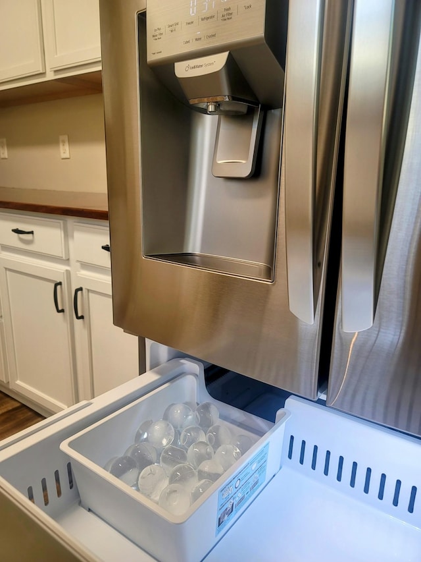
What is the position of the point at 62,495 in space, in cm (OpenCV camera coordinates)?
(-23, 34, 62)

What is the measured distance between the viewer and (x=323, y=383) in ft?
1.80

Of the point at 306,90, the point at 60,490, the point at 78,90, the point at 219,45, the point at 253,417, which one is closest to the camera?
the point at 306,90

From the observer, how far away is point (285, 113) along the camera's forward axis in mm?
466

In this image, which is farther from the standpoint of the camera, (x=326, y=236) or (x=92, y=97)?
(x=92, y=97)

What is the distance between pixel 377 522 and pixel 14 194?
6.31 feet

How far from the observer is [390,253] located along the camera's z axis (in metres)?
0.44

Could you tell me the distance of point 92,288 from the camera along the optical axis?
1.34 metres

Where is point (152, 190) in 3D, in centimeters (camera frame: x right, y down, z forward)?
(-10, -16, 69)

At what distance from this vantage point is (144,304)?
0.72m

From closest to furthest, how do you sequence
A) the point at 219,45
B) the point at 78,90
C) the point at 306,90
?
the point at 306,90, the point at 219,45, the point at 78,90

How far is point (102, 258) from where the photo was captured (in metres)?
1.28

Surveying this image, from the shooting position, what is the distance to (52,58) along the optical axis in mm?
1479

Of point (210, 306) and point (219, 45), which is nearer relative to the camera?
point (219, 45)

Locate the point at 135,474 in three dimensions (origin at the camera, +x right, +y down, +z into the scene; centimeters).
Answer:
(-12, 31, 63)

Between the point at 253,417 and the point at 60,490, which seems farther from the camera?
the point at 253,417

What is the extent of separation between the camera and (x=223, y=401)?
899mm

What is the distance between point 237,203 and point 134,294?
0.82 feet

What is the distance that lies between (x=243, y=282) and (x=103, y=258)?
2.64 feet

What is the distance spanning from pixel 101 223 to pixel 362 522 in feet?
3.33

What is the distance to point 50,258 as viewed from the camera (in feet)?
4.82

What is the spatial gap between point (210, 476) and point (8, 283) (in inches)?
54.0

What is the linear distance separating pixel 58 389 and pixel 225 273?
1255mm
